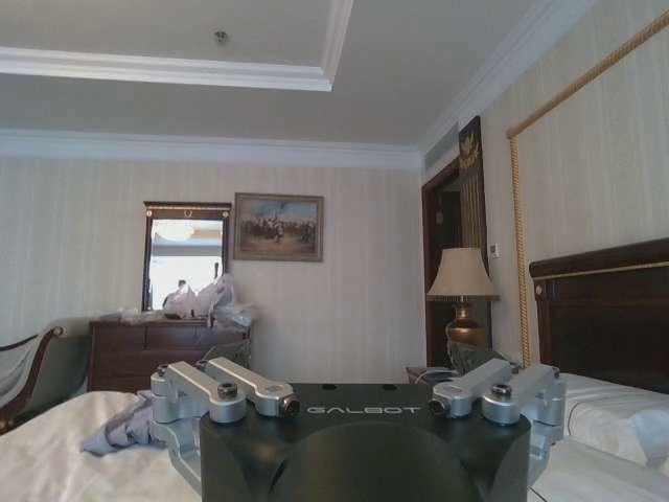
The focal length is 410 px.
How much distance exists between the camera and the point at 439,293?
2.456 m

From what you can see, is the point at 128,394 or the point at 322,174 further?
the point at 322,174

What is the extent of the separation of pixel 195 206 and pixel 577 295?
117.40 inches

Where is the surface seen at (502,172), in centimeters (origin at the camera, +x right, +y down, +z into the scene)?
(106.8, -50.5, 251.1)

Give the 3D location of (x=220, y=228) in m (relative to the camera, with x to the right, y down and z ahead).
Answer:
(-0.971, -0.226, 3.647)

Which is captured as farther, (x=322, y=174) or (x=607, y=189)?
(x=322, y=174)

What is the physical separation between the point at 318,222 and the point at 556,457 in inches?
123.38

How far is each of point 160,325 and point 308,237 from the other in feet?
4.804

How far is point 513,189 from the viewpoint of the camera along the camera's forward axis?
2.377 m

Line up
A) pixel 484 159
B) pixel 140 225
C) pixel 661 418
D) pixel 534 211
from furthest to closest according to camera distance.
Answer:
pixel 140 225
pixel 484 159
pixel 534 211
pixel 661 418

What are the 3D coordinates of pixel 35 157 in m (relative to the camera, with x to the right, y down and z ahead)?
(-2.586, -0.850, 3.564)

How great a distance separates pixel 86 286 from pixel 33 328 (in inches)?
20.84

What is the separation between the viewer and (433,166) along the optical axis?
3689 mm

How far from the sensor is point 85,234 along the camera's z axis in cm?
353.4

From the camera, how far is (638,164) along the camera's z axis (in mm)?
1537

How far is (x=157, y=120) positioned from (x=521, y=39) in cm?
273.0

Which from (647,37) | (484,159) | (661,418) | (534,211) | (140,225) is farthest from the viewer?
(140,225)

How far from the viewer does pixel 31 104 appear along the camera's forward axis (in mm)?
3060

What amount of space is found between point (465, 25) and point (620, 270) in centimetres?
156.7

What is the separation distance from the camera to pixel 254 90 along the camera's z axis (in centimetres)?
291.7

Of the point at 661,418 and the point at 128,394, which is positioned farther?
the point at 128,394

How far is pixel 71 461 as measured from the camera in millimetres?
954

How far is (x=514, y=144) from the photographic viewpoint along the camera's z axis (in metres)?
2.377
